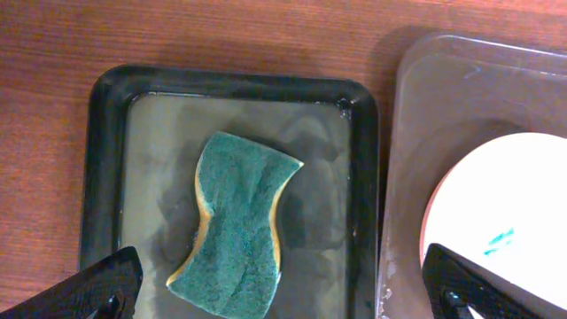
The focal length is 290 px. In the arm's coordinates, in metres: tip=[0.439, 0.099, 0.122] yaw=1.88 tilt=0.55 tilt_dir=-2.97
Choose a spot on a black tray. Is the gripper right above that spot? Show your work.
Black tray: pixel (104, 178)
Spot straight below the gripper: (269, 223)
Error right in the picture ≈ -0.113 m
Error up in the picture ≈ 0.028 m
Picture right, in the arm's axes = (cos(yaw), sin(yaw)) = (cos(1.88), sin(1.88)) = (-0.304, 0.953)
Picture up, in the arm's axes = (-sin(yaw), cos(yaw)) = (-0.953, -0.304)
Move = error right × picture right + error up × picture up = -0.113 × (-0.304, 0.953) + 0.028 × (-0.953, -0.304) = (0.008, -0.116) m
Target = tip + move = (0.439, 0.099) + (0.008, -0.116) = (0.447, -0.017) m
Distance to move = √(0.008² + (-0.116)²) = 0.116 m
Lined up (within 0.02 m)? 0.116 ≥ 0.02, so no
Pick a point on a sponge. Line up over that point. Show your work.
Sponge: pixel (237, 225)
Spot straight below the gripper: (269, 223)
Error right in the picture ≈ -0.021 m
Error up in the picture ≈ -0.002 m
Picture right, in the arm's axes = (cos(yaw), sin(yaw)) = (cos(1.88), sin(1.88)) = (-0.304, 0.953)
Picture up, in the arm's axes = (-sin(yaw), cos(yaw)) = (-0.953, -0.304)
Move = error right × picture right + error up × picture up = -0.021 × (-0.304, 0.953) + (-0.002) × (-0.953, -0.304) = (0.008, -0.019) m
Target = tip + move = (0.439, 0.099) + (0.008, -0.019) = (0.447, 0.080) m
Distance to move = √(0.008² + (-0.019)²) = 0.021 m
Lined up before the move (within 0.02 m)? 0.021 ≥ 0.02, so no
